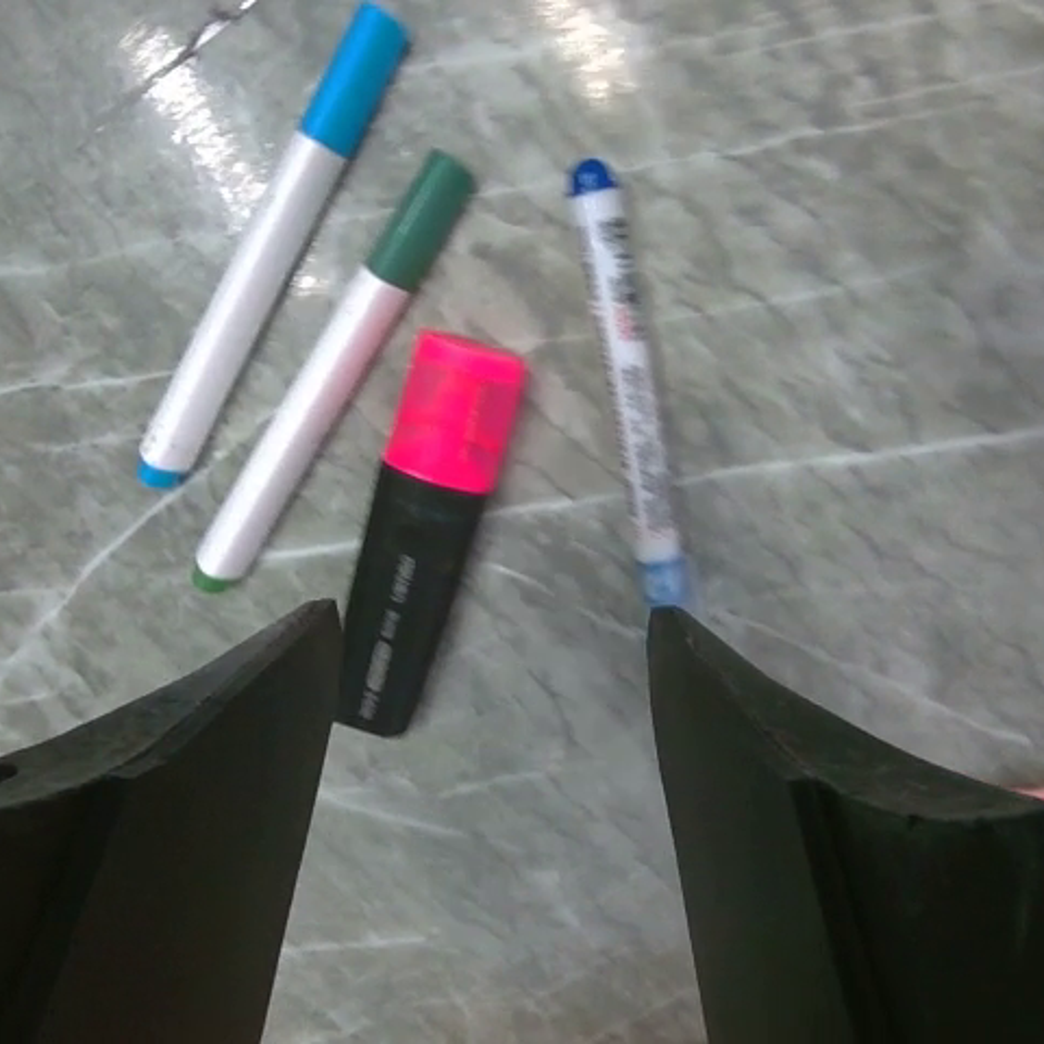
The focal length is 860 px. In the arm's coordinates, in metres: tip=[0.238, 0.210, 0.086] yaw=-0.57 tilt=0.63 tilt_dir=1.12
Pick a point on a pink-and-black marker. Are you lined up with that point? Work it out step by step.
Pink-and-black marker: pixel (431, 533)
Spot straight below the gripper: (524, 521)
Offset right in the image ≈ -0.021 m
Offset up in the image ≈ 0.001 m
Image right, in the arm's axes = (cos(yaw), sin(yaw)) = (cos(-0.57), sin(-0.57)) = (0.842, -0.540)
Image up, in the arm's axes = (-sin(yaw), cos(yaw)) = (0.540, 0.842)
Move = offset right × image right + offset up × image up = -0.021 × (0.842, -0.540) + 0.001 × (0.540, 0.842) = (-0.017, 0.012) m
Target = tip + move = (0.238, 0.210) + (-0.017, 0.012) = (0.221, 0.222) m
Length of the move = √((-0.017)² + 0.012²) = 0.021 m
Lined up (within 0.02 m)? 0.021 ≥ 0.02, so no
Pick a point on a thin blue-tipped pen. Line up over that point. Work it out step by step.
Thin blue-tipped pen: pixel (625, 370)
Spot straight below the gripper: (524, 521)
Offset right in the image ≈ 0.025 m
Offset up in the image ≈ 0.040 m
Image right, in the arm's axes = (cos(yaw), sin(yaw)) = (cos(-0.57), sin(-0.57)) = (0.842, -0.540)
Image up, in the arm's axes = (-sin(yaw), cos(yaw)) = (0.540, 0.842)
Move = offset right × image right + offset up × image up = 0.025 × (0.842, -0.540) + 0.040 × (0.540, 0.842) = (0.043, 0.020) m
Target = tip + move = (0.238, 0.210) + (0.043, 0.020) = (0.281, 0.230) m
Length of the move = √(0.043² + 0.020²) = 0.047 m
Lined up before moving (within 0.02 m)? 0.047 ≥ 0.02, so no
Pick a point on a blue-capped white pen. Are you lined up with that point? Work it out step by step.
Blue-capped white pen: pixel (268, 251)
Spot straight below the gripper: (524, 521)
Offset right in the image ≈ -0.058 m
Offset up in the image ≈ 0.066 m
Image right, in the arm's axes = (cos(yaw), sin(yaw)) = (cos(-0.57), sin(-0.57)) = (0.842, -0.540)
Image up, in the arm's axes = (-sin(yaw), cos(yaw)) = (0.540, 0.842)
Move = offset right × image right + offset up × image up = -0.058 × (0.842, -0.540) + 0.066 × (0.540, 0.842) = (-0.013, 0.087) m
Target = tip + move = (0.238, 0.210) + (-0.013, 0.087) = (0.225, 0.297) m
Length of the move = √((-0.013)² + 0.087²) = 0.088 m
Lined up (within 0.02 m)? 0.088 ≥ 0.02, so no
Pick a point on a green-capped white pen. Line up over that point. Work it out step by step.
Green-capped white pen: pixel (336, 370)
Spot straight below the gripper: (524, 521)
Offset right in the image ≈ -0.044 m
Offset up in the image ≈ 0.039 m
Image right, in the arm's axes = (cos(yaw), sin(yaw)) = (cos(-0.57), sin(-0.57)) = (0.842, -0.540)
Image up, in the arm's axes = (-sin(yaw), cos(yaw)) = (0.540, 0.842)
Move = offset right × image right + offset up × image up = -0.044 × (0.842, -0.540) + 0.039 × (0.540, 0.842) = (-0.016, 0.057) m
Target = tip + move = (0.238, 0.210) + (-0.016, 0.057) = (0.222, 0.267) m
Length of the move = √((-0.016)² + 0.057²) = 0.059 m
Lined up before moving (within 0.02 m)? 0.059 ≥ 0.02, so no
